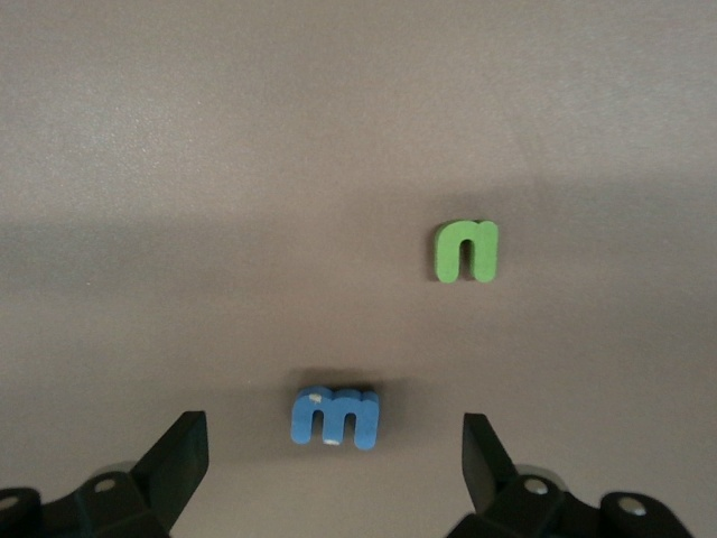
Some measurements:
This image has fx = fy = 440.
Centering the claw on the small green letter means moving it 4.5 cm right and 7.7 cm up.
The photo places the small green letter at a depth of 16.6 cm.
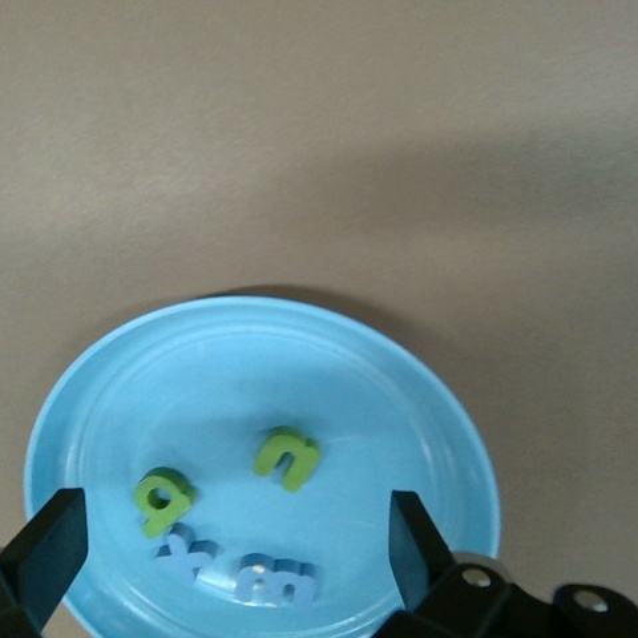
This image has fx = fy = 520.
Centering the claw on the blue plate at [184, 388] means moving it 2.7 cm left and 2.9 cm up.
The photo places the blue plate at a depth of 22.6 cm.
